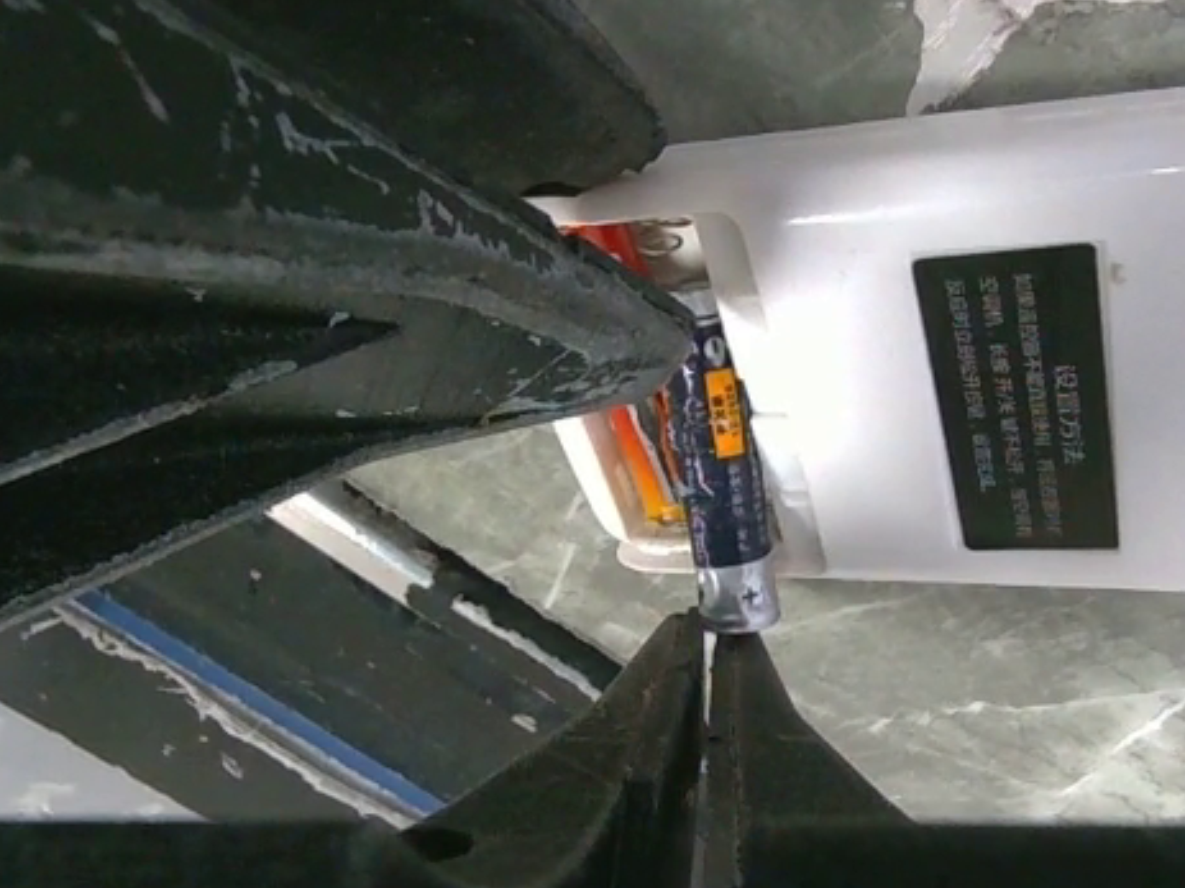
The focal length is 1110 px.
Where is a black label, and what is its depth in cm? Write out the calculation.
Pixel: (1012, 298)
Edges: (941, 407), (1107, 396)
Size in the image = sqrt((1107 - 941)^2 + (407 - 396)^2) = 166 px
True size ≈ 1.7 cm
Distance = focal length * true size / size in the image = 1110 * 1.7 / 166 = 11.4 cm
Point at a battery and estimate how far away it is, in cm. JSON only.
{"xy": [710, 410], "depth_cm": 12.4}
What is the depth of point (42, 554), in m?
0.082
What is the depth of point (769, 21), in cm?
11.3
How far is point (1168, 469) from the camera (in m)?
0.114
